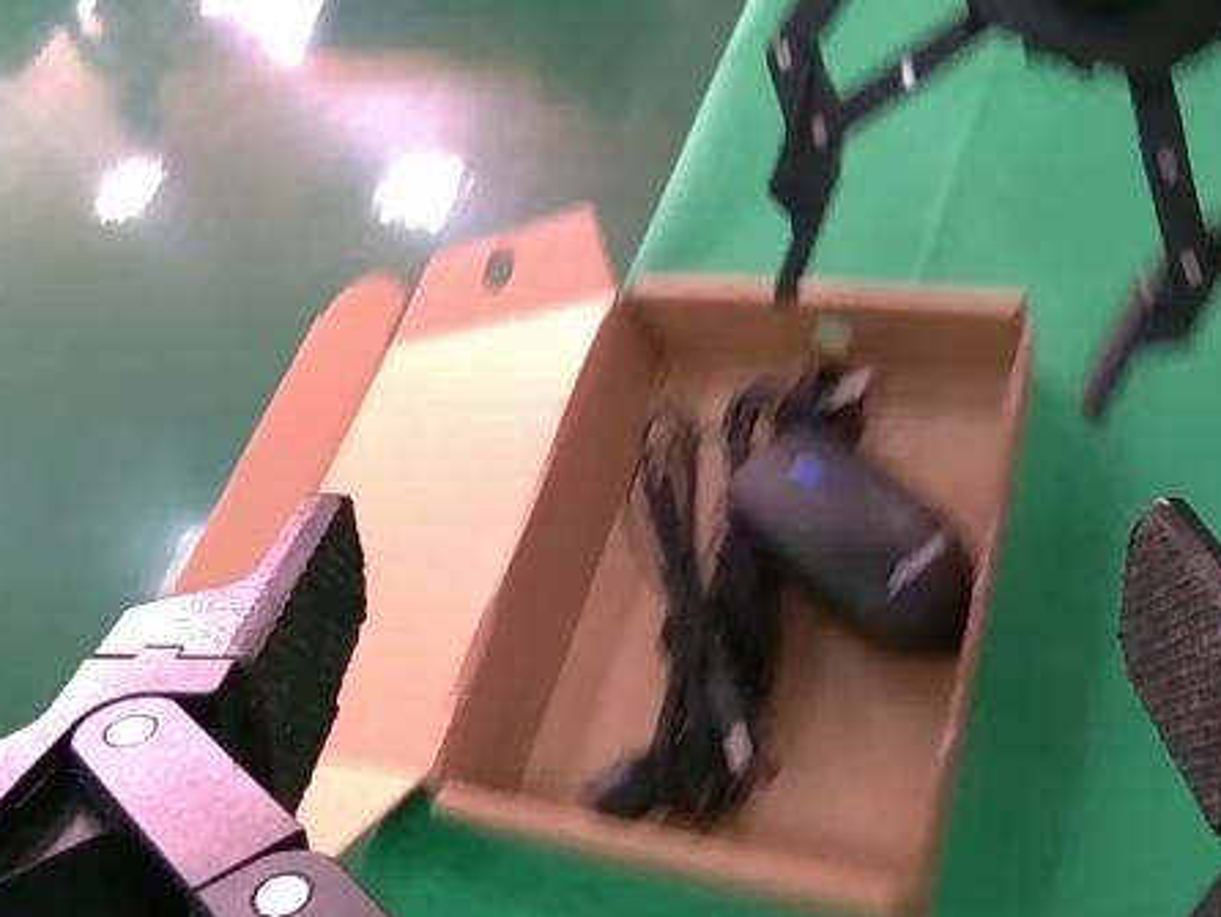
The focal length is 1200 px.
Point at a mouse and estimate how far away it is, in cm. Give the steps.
Location: (858, 540)
Edges: (752, 458), (965, 626)
Apparent span = √((965 − 752)² + (626 − 458)²) = 271 px
Actual span ≈ 10.5 cm
Distance = focal length × actual span / apparent span = 1200 × 10.5 / 271 = 46.5 cm
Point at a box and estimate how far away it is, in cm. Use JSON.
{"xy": [469, 390], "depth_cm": 59.4}
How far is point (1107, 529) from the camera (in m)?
0.462
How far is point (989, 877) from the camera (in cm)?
41.5
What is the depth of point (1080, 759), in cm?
42.4
